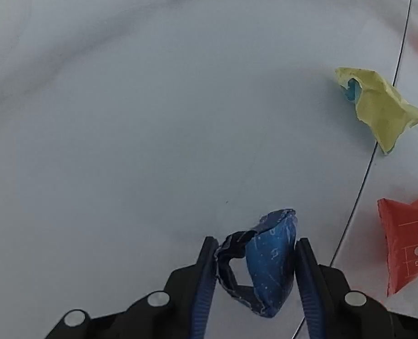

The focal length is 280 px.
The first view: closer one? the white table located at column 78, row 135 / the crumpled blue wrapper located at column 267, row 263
the crumpled blue wrapper
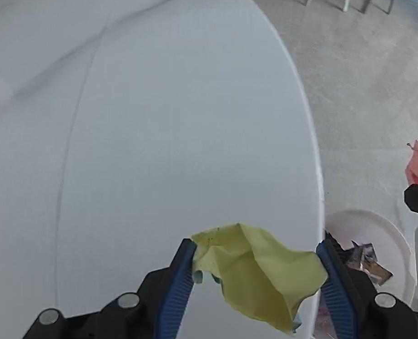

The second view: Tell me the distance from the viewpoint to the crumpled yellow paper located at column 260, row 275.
10.4 centimetres
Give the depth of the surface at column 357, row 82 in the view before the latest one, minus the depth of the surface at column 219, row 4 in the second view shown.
-19.2 centimetres
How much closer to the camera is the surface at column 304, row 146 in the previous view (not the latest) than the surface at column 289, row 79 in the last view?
11.8 centimetres
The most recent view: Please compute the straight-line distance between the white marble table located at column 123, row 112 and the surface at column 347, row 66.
137.8 centimetres
